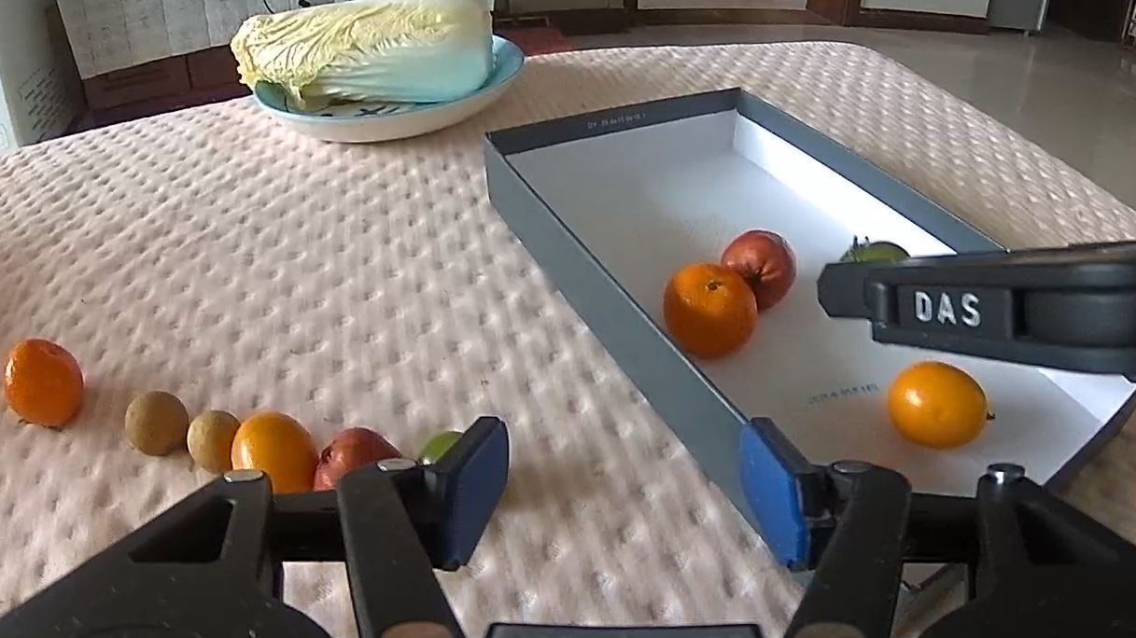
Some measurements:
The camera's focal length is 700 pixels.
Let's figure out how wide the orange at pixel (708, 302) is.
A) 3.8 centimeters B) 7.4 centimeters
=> A
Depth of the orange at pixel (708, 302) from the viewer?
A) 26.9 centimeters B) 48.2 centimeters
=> A
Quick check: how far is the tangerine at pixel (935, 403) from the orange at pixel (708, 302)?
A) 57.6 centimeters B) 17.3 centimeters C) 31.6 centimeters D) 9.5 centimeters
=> D
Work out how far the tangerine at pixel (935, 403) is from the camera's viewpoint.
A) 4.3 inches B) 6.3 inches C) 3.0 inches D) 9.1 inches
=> D
